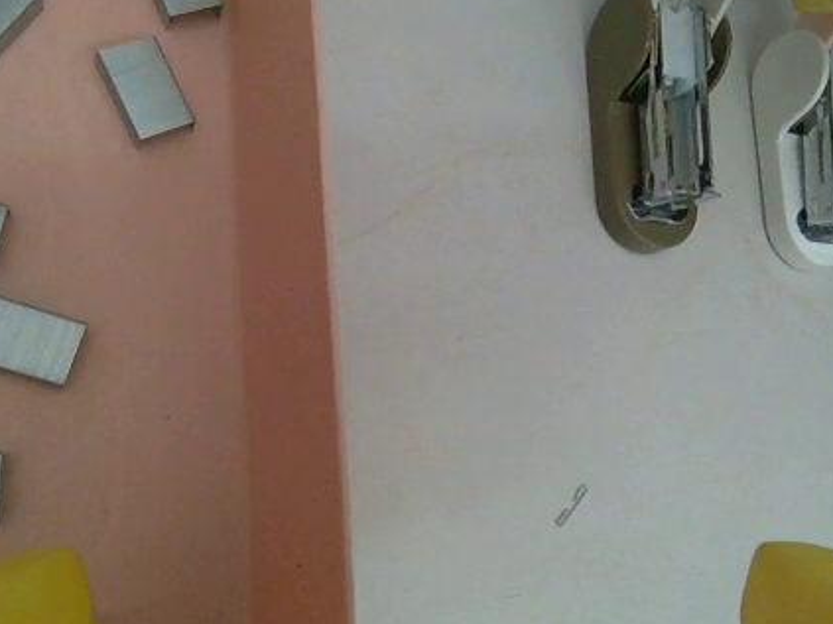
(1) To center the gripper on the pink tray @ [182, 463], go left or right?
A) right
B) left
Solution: B) left
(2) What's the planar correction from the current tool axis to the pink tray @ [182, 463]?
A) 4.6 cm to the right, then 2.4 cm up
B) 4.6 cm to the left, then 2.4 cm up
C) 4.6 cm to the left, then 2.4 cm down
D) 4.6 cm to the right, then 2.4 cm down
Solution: C) 4.6 cm to the left, then 2.4 cm down
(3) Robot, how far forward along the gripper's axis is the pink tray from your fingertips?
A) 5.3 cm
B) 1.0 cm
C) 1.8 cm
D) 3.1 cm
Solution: A) 5.3 cm
